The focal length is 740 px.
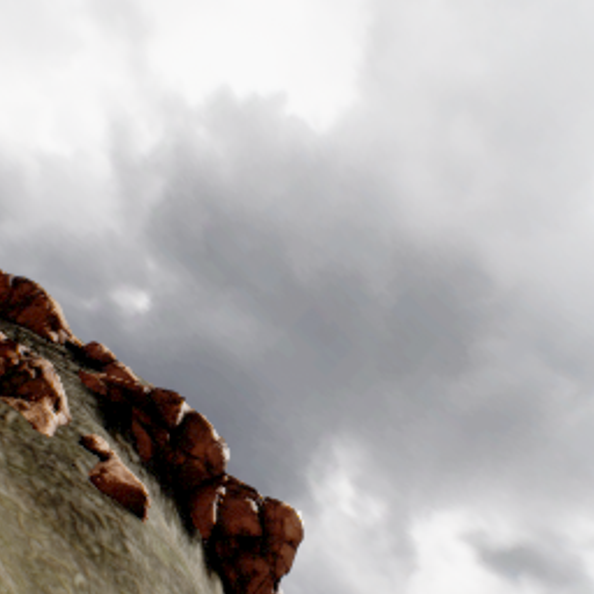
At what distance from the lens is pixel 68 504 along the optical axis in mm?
26090

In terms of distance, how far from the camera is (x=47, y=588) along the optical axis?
63.5 ft

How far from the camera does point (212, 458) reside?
4161cm

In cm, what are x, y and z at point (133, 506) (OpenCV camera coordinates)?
(-684, 875, 2954)

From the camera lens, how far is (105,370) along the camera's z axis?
4434cm

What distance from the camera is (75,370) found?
136 ft

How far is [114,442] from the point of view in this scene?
37.0 metres

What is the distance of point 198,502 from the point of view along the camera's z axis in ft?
134

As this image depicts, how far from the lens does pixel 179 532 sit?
3818 centimetres

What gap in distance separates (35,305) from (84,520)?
22510mm

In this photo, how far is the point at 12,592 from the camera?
1675cm

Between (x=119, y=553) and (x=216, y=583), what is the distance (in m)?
16.2

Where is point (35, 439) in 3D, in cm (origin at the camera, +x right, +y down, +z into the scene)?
(-1071, 592, 2935)

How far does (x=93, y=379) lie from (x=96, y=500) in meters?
13.1

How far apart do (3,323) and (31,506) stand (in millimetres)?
20708

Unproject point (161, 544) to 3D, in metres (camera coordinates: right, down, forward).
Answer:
(-5.89, 10.62, 30.41)
